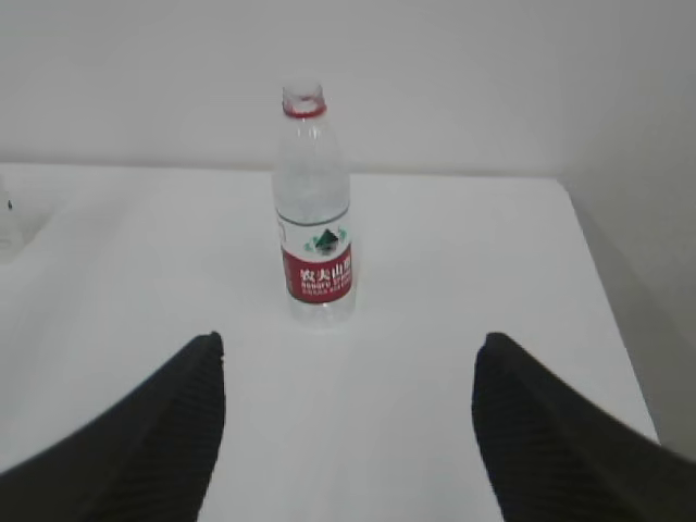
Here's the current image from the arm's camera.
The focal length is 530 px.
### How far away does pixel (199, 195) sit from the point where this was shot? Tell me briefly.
The distance between the lens and pixel (199, 195) is 0.68 meters.

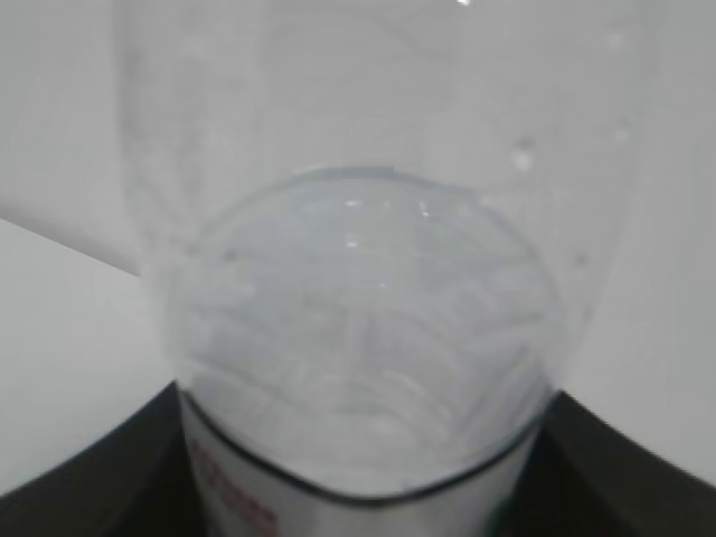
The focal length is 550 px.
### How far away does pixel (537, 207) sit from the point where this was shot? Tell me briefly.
The distance between the lens and pixel (537, 207) is 0.34 meters.

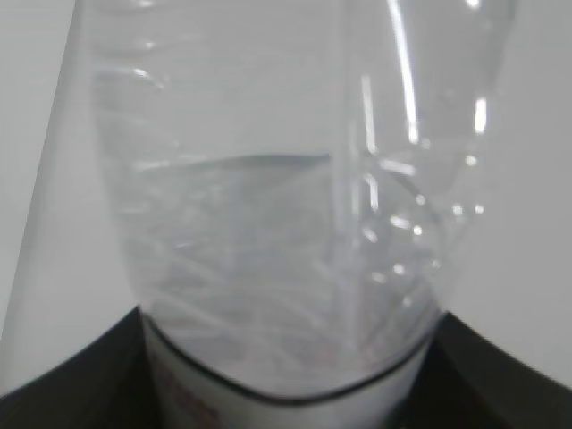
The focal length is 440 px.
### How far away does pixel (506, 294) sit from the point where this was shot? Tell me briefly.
The distance between the lens and pixel (506, 294) is 0.36 meters.

